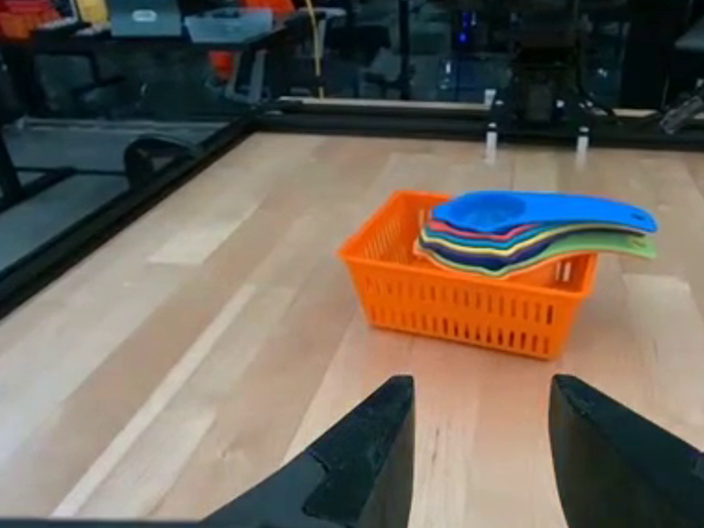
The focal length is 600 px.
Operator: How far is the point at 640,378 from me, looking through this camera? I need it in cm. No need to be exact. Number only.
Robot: 33
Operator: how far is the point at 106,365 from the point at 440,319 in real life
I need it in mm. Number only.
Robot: 208
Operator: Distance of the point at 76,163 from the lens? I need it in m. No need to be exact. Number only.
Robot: 3.40
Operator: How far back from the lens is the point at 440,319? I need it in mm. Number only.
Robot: 370
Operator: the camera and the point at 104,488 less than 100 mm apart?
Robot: Nope
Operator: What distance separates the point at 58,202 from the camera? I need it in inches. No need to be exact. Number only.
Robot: 117
